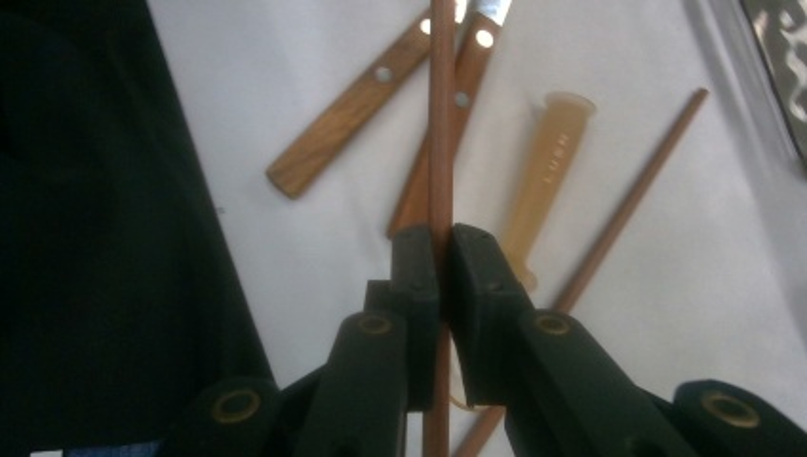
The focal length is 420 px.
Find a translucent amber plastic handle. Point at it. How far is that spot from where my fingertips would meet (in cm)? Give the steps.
Where the fingertips would meet: pixel (435, 252), depth ≈ 11.2 cm
Translucent amber plastic handle: pixel (570, 109), depth ≈ 16.2 cm
Forward = object depth − fingertip depth = 16.2 − 11.2 = 5.0 cm
Right of the fingertips ≈ 5.7 cm
Down from the fingertips ≈ -5.3 cm
Total distance = √(forward² + right² + down²) = √(5.0² + 5.7² + (-5.3)²) = 9.3 cm
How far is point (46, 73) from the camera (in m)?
0.207
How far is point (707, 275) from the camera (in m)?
0.177
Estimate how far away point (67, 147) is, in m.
0.191
